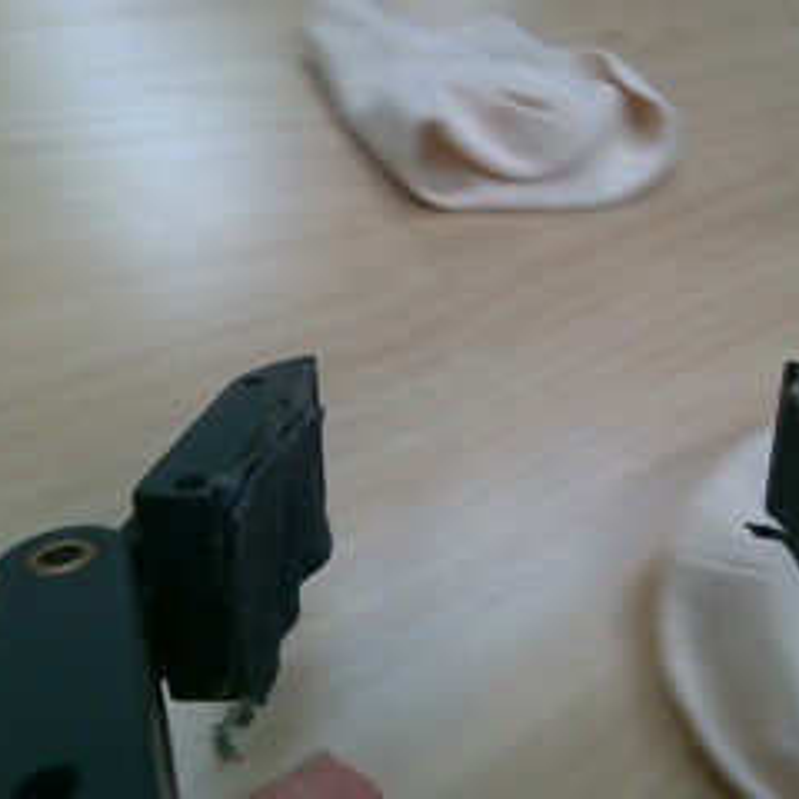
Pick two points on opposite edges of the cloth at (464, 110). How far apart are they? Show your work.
Physical size ~ 10.5 cm
Edges: (329, 94), (673, 136)
Apparent size = sqrt((673 - 329)**2 + (136 - 94)**2) = 347 px
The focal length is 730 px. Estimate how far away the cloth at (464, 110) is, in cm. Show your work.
Distance from the camera = focal length * physical size / apparent size = 730 * 10.5 / 347 = 22.1 cm
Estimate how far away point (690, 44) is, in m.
0.301
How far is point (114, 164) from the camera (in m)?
0.182
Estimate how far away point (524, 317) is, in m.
0.177
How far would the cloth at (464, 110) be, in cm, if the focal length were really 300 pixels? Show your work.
Distance from the camera = focal length * physical size / apparent size = 300 * 10.5 / 347 = 9.1 cm
